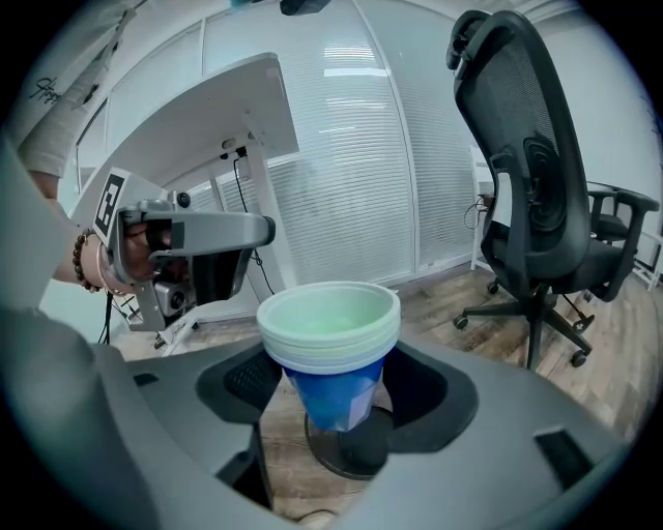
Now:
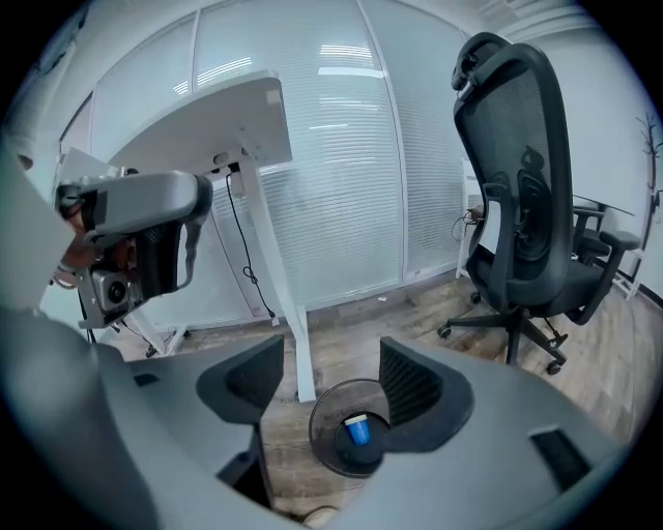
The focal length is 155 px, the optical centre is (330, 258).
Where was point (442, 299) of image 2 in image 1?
[458, 290]
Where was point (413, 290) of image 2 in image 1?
[427, 282]
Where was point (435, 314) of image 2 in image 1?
[450, 305]
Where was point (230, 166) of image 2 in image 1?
[237, 150]
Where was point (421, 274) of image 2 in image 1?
[434, 266]
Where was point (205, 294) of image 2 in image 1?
hidden
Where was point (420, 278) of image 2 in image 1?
[433, 270]
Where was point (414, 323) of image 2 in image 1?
[428, 314]
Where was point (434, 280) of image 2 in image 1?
[448, 272]
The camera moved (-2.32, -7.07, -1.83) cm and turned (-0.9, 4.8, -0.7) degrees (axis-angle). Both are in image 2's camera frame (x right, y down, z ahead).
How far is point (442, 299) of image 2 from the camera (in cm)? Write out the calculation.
In image 1: (458, 290)
Lens distortion: too large to triangulate
Depth by eye ≈ 85.5 cm
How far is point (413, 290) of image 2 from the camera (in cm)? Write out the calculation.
In image 1: (427, 282)
Lens distortion: too large to triangulate
Depth by eye ≈ 100.1 cm
